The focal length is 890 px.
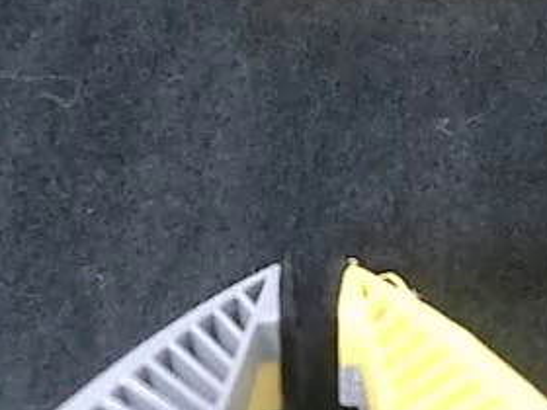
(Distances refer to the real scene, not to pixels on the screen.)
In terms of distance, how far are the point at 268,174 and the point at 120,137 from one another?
0.081 ft

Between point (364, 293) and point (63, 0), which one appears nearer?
point (364, 293)

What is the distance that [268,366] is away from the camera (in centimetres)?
11.8

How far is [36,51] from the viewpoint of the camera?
146 millimetres

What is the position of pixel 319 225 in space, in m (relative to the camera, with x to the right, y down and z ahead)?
(0.007, 0.003, 0.139)

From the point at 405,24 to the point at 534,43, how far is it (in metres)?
0.02

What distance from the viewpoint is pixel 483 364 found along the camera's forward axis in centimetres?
10.3

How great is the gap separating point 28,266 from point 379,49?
6.5 centimetres

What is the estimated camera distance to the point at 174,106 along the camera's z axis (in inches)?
5.62

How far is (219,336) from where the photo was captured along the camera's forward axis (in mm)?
118

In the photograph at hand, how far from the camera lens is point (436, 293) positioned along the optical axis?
0.447ft

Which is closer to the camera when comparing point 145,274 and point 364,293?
point 364,293

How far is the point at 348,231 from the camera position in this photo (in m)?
0.14

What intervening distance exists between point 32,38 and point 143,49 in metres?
0.02

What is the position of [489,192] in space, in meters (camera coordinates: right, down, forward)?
(0.033, -0.002, 0.136)

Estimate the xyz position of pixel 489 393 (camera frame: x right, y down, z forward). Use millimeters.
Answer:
(24, 21, 98)

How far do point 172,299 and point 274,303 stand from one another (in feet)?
0.09

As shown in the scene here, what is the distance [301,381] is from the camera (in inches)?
5.45

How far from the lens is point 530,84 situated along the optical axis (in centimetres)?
13.6
